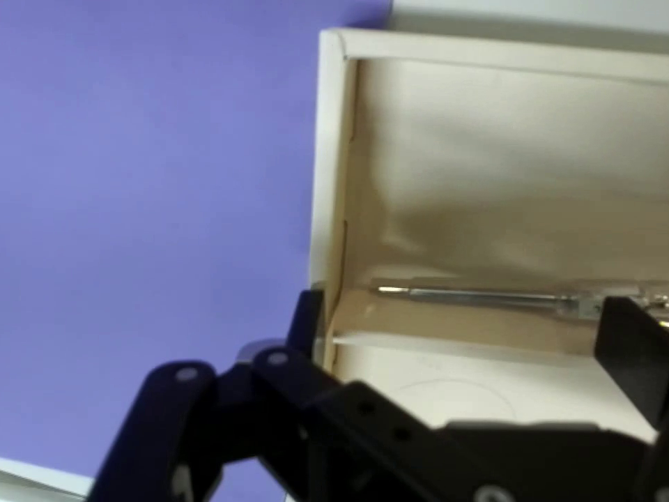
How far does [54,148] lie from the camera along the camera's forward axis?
0.612 feet

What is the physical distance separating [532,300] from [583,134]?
0.192 feet

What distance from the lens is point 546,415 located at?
198mm

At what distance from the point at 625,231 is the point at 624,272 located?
0.051 feet

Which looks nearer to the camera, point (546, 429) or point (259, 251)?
point (546, 429)

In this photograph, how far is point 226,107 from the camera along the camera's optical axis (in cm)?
17.1

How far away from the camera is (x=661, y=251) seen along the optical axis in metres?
0.167

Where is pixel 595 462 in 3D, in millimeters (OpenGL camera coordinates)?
(45, -36, -85)

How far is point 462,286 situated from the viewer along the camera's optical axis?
183 mm

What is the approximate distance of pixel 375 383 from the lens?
7.99 inches

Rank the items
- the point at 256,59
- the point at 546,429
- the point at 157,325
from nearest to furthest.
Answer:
the point at 546,429 → the point at 256,59 → the point at 157,325

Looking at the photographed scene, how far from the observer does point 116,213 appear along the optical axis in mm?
193

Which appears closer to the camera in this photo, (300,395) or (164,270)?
(300,395)

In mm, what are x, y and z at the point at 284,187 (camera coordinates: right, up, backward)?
(-17, 22, -179)

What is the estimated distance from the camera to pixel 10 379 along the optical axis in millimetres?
234

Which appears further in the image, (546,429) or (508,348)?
(508,348)

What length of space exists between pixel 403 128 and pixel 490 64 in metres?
0.034

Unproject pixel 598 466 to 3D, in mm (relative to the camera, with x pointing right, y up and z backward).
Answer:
(45, -37, -83)

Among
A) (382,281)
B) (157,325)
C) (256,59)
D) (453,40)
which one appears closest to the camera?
(453,40)

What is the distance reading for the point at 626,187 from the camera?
0.161 m

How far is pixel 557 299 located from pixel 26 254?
0.657 ft

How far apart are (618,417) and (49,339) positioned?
23.3 centimetres

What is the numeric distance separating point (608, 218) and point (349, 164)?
0.089m
